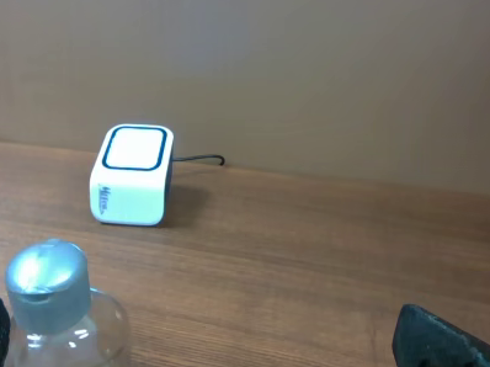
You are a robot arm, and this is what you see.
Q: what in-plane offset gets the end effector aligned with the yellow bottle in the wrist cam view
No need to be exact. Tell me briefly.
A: Approximately 6 centimetres to the left and 7 centimetres down.
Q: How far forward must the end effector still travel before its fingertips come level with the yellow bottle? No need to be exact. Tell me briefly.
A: About 5 centimetres.
